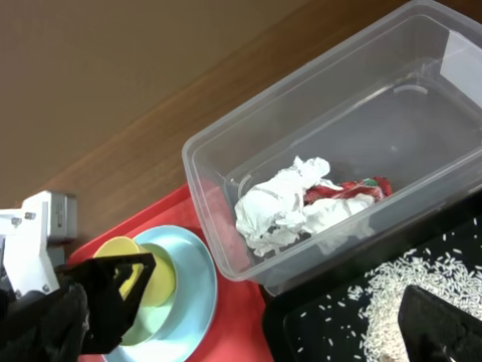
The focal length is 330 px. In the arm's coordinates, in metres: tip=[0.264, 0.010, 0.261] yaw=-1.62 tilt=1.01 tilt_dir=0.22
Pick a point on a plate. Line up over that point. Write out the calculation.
Plate: at (171, 346)
Going straight down, the gripper lands at: (354, 347)
Gap right in the image: about -0.204 m
Gap up in the image: about 0.004 m
Image right, in the arm's axes = (cos(yaw), sin(yaw)) = (cos(-1.62), sin(-1.62)) = (-0.049, -0.999)
Image up, in the arm's axes = (-sin(yaw), cos(yaw)) = (0.999, -0.049)
Move = gap right * image right + gap up * image up = -0.204 * (-0.049, -0.999) + 0.004 * (0.999, -0.049) = (0.014, 0.204) m
New position = tip + move = (0.264, 0.010) + (0.014, 0.204) = (0.278, 0.214) m
Length of the move = sqrt(0.014^2 + 0.204^2) = 0.204 m
Already lined up (within 0.02 m)? 0.204 >= 0.02, so no
